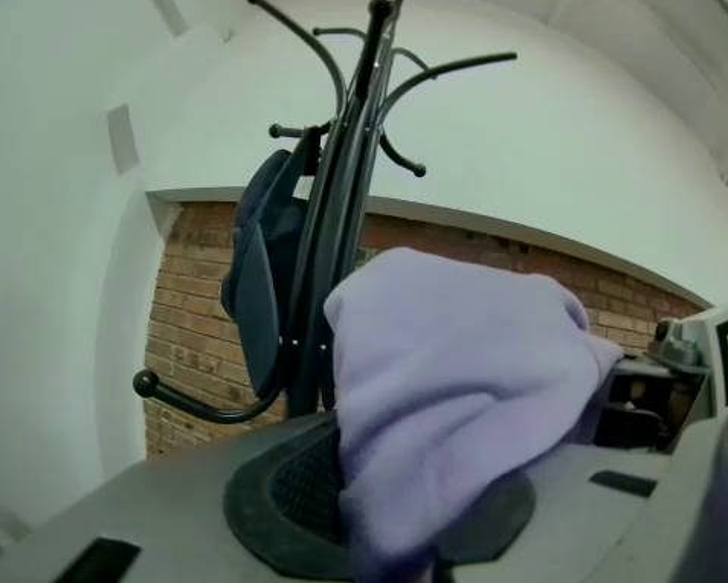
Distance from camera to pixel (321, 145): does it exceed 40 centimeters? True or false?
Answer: false
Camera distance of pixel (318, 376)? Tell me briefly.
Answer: Around 19.4 centimeters.
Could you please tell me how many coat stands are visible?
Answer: There is one coat stand.
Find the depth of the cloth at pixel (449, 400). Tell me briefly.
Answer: It's 7.4 centimeters away.
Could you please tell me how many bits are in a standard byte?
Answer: Eight bits
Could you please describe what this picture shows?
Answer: A wide-angle view shows a light purple cloth held up over a grey surface, with a black coat stand holding a dark item and a white and brick wall behind it.
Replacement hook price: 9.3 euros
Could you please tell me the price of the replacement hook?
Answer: 9.3 euros
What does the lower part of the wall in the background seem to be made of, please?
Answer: Brick
